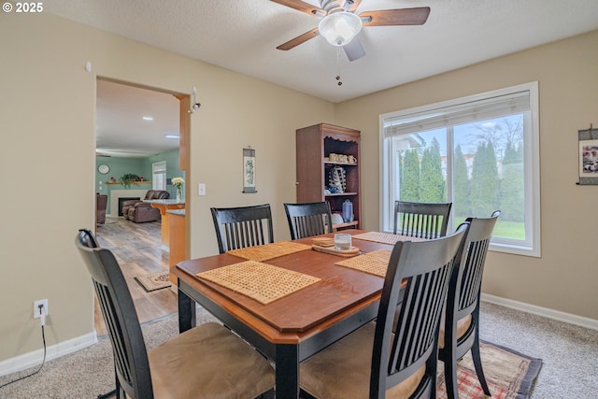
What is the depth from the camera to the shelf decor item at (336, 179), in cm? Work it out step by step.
Edges: (337, 165), (337, 193)
True size across the line of sight: about 37.0 cm
Size in pixels = 193 - 165 = 28 px
Focal length: about 270 px
Distance from the camera = focal length * true size / size in pixels = 270 * 37.0 / 28 = 356.8 cm
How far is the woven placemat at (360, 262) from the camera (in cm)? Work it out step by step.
Edges: (335, 262), (385, 276)
True size across the line of sight: about 25.6 cm
Size in pixels = sqrt((385 - 335)^2 + (276 - 262)^2) = 52 px
Distance from the camera = focal length * true size / size in pixels = 270 * 25.6 / 52 = 132.9 cm
